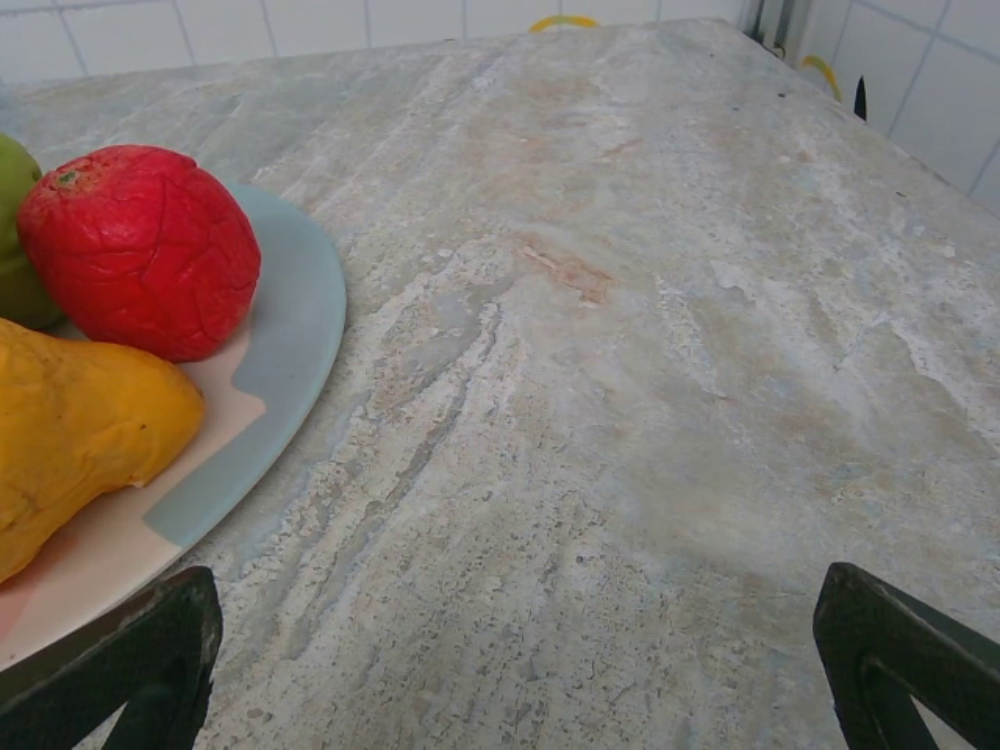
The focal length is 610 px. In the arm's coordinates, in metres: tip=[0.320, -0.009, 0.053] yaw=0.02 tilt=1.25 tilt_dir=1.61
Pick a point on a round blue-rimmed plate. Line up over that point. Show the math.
Round blue-rimmed plate: at (292, 336)
Where the gripper would land: (528, 701)
Gap right in the picture ≈ -0.078 m
Gap up in the picture ≈ 0.113 m
Picture right, in the arm's axes = (cos(yaw), sin(yaw)) = (cos(0.02), sin(0.02)) = (1.000, 0.020)
Picture up, in the arm's axes = (-sin(yaw), cos(yaw)) = (-0.020, 1.000)
Move = gap right · picture right + gap up · picture up = -0.078 · (1.000, 0.020) + 0.113 · (-0.020, 1.000) = (-0.080, 0.111) m
New position = tip + move = (0.320, -0.009) + (-0.080, 0.111) = (0.240, 0.102) m
Length of the move = √((-0.080)² + 0.111²) = 0.137 m
Already lined up (within 0.02 m)? 0.137 ≥ 0.02, so no
